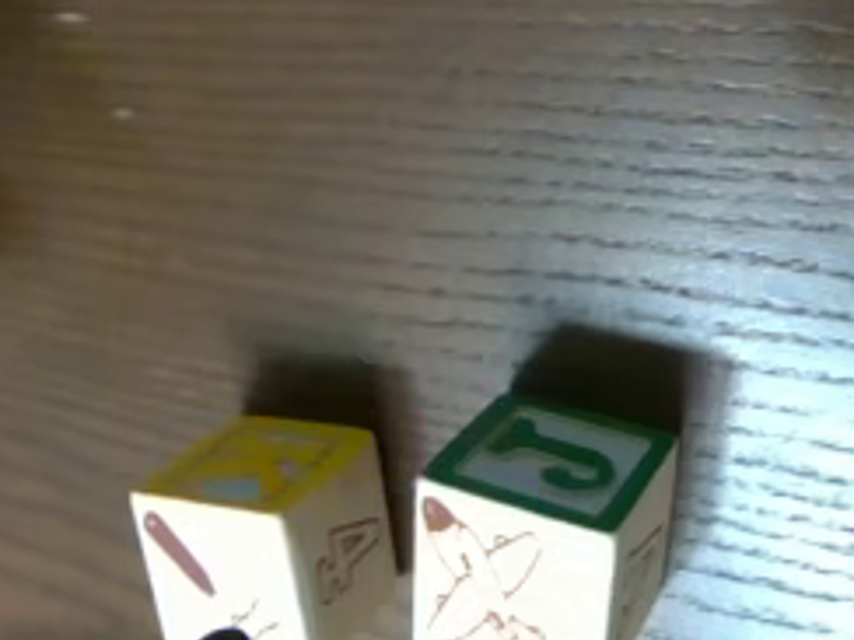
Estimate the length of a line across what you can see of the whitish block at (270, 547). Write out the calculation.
Actual size ≈ 3.9 cm
Edge pixels: (150, 568), (391, 528)
Size in pixels = √((391 − 150)² + (568 − 528)²) = 244 px
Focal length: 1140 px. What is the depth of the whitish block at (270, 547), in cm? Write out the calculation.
Depth = focal length × actual size / size in pixels = 1140 × 3.9 / 244 = 18.2 cm
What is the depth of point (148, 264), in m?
0.201
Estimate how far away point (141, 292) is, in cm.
20.4
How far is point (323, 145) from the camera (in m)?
0.178
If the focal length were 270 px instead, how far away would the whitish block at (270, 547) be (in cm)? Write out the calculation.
Depth = focal length × actual size / size in pixels = 270 × 3.9 / 244 = 4.3 cm
